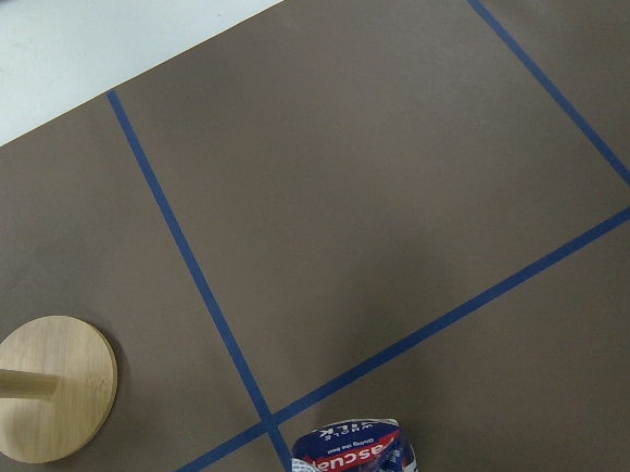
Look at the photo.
Question: Is the spot at pixel (x=166, y=77) more distant from the camera than 28 centimeters? Answer in JSON.
Answer: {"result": true}

Question: How far does the camera sit from the spot at pixel (x=5, y=358)? Measure in centimetres. Answer in JSON.
Answer: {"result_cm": 47.2}

Question: Say which is nearer to the lens: the spot at pixel (x=343, y=188) or the spot at pixel (x=448, y=378). Answer in JSON.
Answer: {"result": "spot at pixel (x=448, y=378)"}

Question: please estimate depth for the spot at pixel (x=55, y=313)
Measure in centimetres. Answer in JSON.
Answer: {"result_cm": 49.4}

Question: Please tell me the depth of the spot at pixel (x=572, y=198) as seen from the camera. Measure in centimetres. Answer in JSON.
Answer: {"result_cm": 47.7}

Question: I want to know how far the spot at pixel (x=590, y=129) is from the camera. Measure in centimetres. Answer in JSON.
Answer: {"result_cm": 49.8}

